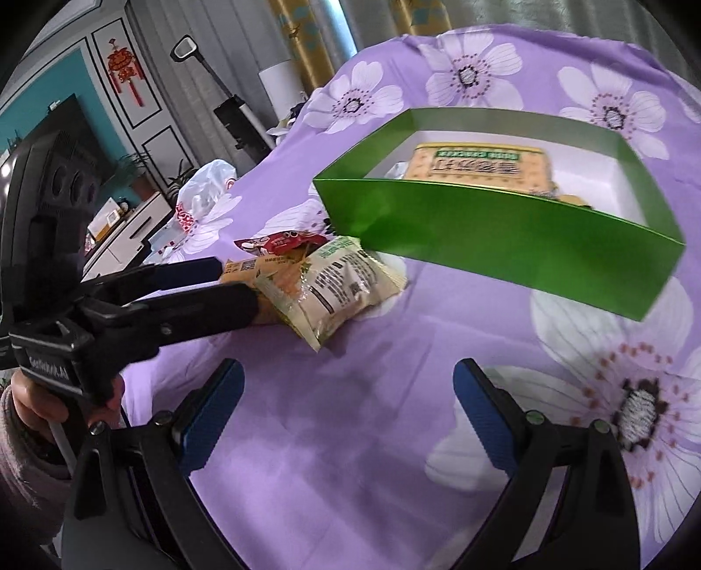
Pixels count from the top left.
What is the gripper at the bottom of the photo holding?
Nothing
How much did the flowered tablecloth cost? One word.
Unknown
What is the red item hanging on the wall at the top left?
A red hanging ornament with tassels
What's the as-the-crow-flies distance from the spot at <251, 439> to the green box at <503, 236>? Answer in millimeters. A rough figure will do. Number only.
197
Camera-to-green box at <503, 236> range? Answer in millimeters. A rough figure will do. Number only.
141
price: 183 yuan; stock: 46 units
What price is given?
183 yuan
